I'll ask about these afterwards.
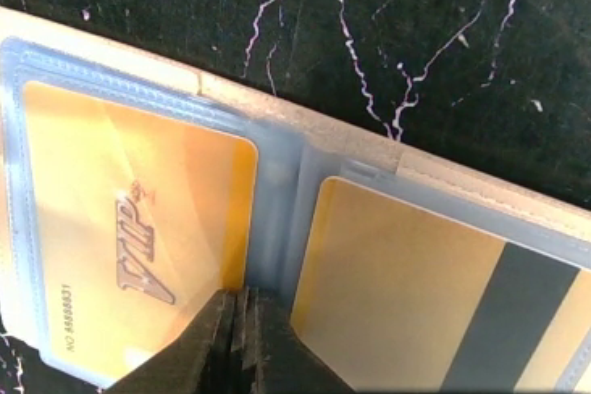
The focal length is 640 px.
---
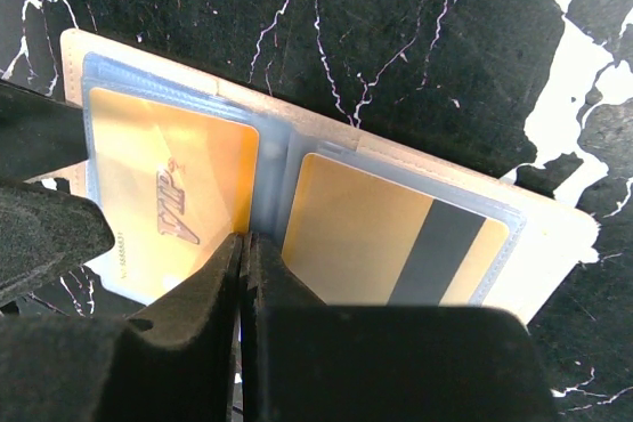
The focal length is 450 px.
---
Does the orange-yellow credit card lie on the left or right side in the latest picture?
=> left
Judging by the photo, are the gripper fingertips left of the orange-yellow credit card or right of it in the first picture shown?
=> right
